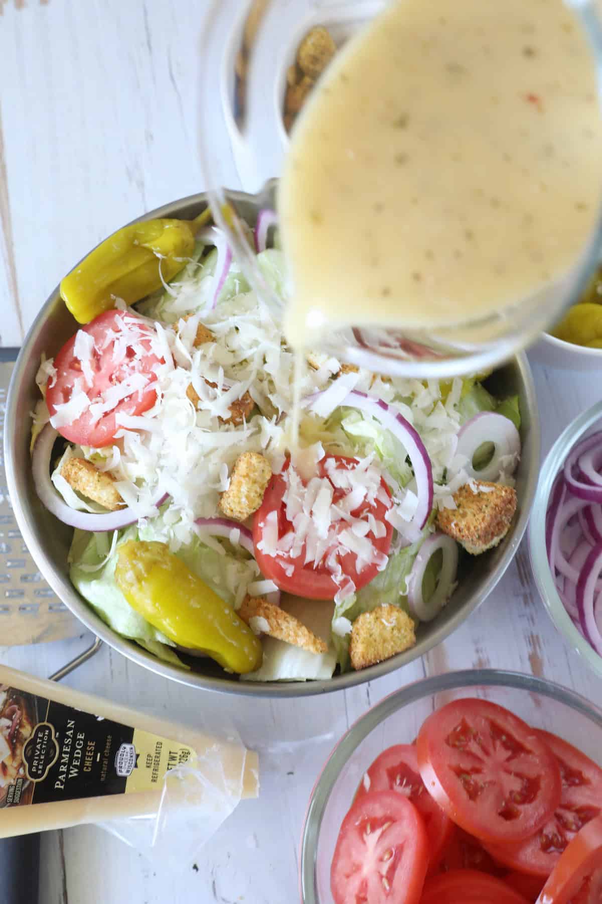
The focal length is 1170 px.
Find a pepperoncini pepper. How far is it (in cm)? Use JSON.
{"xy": [129, 266], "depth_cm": 50.9}
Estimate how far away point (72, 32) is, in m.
0.606
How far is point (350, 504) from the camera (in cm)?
48.4
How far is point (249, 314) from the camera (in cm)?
51.2
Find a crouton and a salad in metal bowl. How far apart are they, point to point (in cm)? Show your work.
Crouton: pixel (279, 624), depth ≈ 48.0 cm
Salad in metal bowl: pixel (245, 467), depth ≈ 47.9 cm
Offset in the image plane ≈ 6.6 cm
Depth offset = 48.0 - 47.9 = 0.1 cm
Total distance = √(offset in the image plane² + depth offset²) = √(6.6² + 0.1²) = 6.6 cm
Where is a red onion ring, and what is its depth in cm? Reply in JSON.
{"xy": [405, 440], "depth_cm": 49.2}
